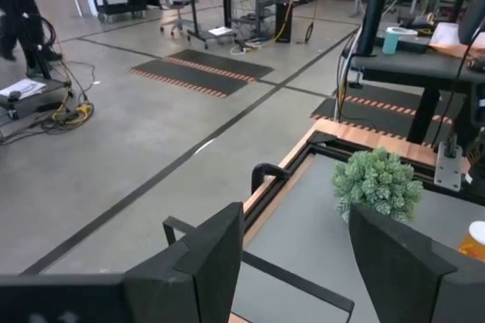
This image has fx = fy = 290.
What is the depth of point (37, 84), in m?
2.684
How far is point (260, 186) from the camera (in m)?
0.634
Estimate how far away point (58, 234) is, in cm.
152.1
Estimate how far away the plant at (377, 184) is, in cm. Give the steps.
Real size ~ 13.6 cm
Edges: (333, 184), (421, 184)
Size in pixels = 421 - 333 = 88 px
Distance = focal length * real size / size in pixels = 290 * 13.6 / 88 = 44.8 cm
